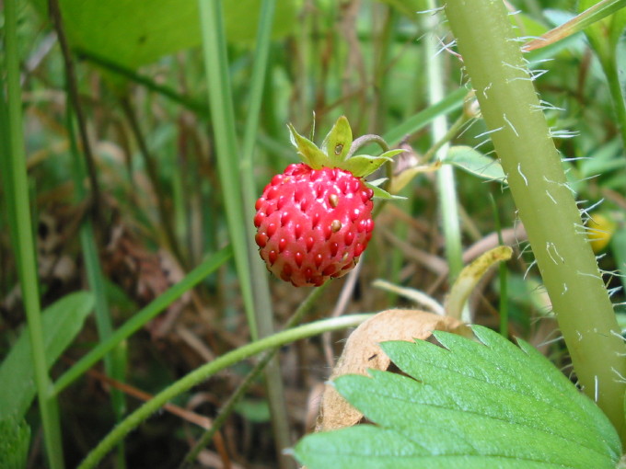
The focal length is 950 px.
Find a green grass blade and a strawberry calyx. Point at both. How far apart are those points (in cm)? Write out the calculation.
Green grass blade: at (142, 318), depth: about 11.2 cm
Strawberry calyx: at (343, 152), depth: about 9.7 cm
Difference across the image: about 3.0 cm
Depth difference = 11.2 - 9.7 = 1.5 cm
Total distance = sqrt(difference across the image^2 + depth difference^2) = sqrt(3.0^2 + 1.5^2) = 3.4 cm
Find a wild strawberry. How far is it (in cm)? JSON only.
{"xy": [318, 209], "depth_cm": 9.4}
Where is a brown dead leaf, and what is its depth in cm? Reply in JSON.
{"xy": [375, 357], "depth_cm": 10.1}
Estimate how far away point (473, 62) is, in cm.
9.6
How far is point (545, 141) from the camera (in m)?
0.096
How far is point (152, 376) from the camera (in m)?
0.159
